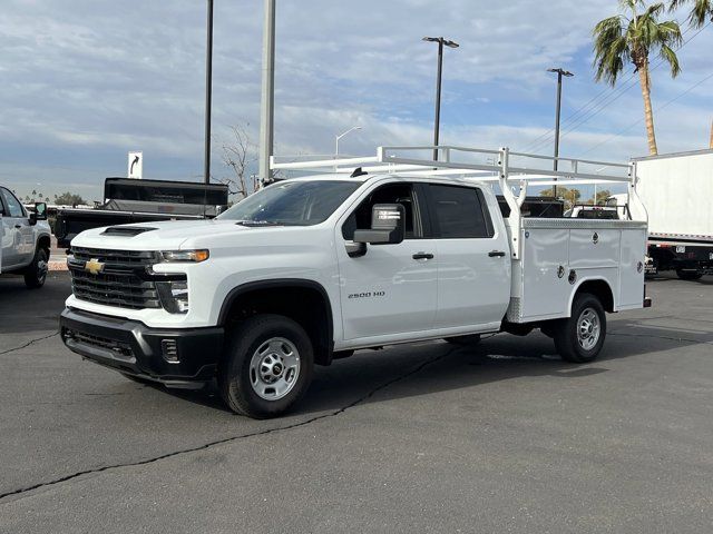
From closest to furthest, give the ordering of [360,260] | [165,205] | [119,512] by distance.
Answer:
[119,512]
[360,260]
[165,205]

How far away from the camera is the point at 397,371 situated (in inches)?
307

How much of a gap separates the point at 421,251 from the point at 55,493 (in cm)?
366

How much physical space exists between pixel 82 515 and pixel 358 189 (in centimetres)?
354

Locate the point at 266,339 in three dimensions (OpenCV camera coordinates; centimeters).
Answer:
(-70, 57, 563)

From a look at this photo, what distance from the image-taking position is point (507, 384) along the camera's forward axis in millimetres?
7277

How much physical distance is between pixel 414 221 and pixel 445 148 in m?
0.91

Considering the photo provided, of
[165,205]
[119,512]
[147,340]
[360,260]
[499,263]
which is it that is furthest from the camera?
[165,205]

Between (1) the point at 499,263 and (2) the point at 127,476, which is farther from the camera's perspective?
(1) the point at 499,263

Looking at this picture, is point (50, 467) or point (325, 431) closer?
point (50, 467)

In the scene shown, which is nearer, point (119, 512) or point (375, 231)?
point (119, 512)

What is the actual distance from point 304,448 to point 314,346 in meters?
1.22

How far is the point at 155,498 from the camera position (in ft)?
13.5

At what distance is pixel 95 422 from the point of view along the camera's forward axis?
5.57 metres

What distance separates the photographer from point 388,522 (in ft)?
12.8

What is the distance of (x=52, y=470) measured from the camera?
4.53m

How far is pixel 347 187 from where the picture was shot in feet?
21.3

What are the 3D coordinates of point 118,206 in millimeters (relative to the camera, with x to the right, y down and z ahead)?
(-5216, -1331, 15773)

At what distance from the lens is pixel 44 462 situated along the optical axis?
15.3 feet

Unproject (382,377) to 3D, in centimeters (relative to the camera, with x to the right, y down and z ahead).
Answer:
(27, 115, 744)

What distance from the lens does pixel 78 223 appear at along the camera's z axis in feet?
43.7

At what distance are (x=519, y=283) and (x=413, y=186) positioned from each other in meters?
1.62

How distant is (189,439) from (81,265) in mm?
1815
